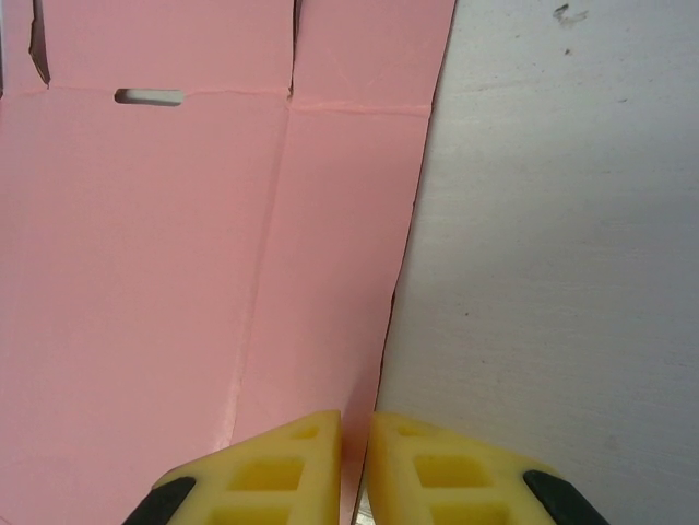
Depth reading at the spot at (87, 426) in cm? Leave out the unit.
12.9
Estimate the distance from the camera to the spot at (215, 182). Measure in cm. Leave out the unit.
11.0
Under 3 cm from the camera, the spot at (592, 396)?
no
